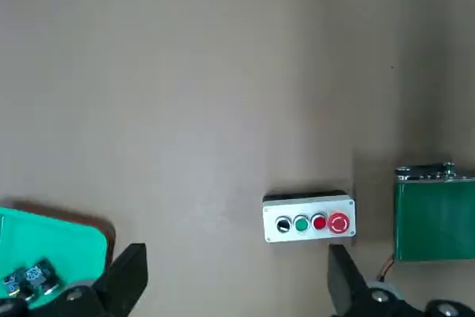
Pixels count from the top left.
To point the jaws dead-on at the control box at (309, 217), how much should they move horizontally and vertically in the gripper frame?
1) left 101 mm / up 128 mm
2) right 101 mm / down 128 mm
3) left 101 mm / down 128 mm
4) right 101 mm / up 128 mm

2

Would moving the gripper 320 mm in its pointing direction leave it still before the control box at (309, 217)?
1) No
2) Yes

2

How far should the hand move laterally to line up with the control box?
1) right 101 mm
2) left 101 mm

1

